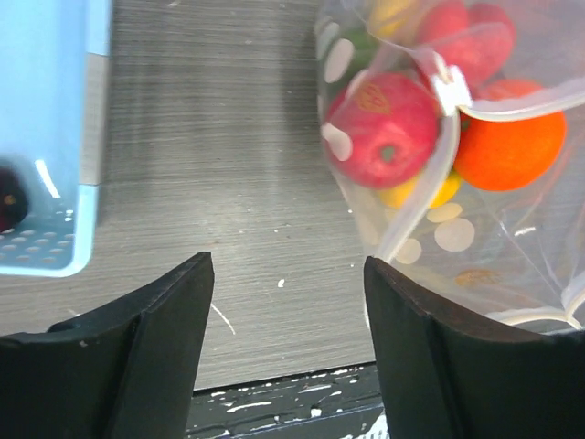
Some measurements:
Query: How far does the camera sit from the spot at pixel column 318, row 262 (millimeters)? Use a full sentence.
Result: From the viewpoint of this photo, the spot at pixel column 318, row 262 is 378 millimeters away.
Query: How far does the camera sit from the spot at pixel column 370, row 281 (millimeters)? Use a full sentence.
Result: From the viewpoint of this photo, the spot at pixel column 370, row 281 is 135 millimeters away.
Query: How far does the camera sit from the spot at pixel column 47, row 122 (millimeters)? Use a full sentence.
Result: From the viewpoint of this photo, the spot at pixel column 47, row 122 is 281 millimeters away.
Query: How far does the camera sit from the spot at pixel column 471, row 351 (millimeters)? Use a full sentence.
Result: From the viewpoint of this photo, the spot at pixel column 471, row 351 is 61 millimeters away.
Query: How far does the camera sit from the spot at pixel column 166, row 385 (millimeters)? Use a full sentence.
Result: From the viewpoint of this photo, the spot at pixel column 166, row 385 is 94 millimeters away.
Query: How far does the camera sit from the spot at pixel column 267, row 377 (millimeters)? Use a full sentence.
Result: From the viewpoint of this photo, the spot at pixel column 267, row 377 is 400 millimeters away.
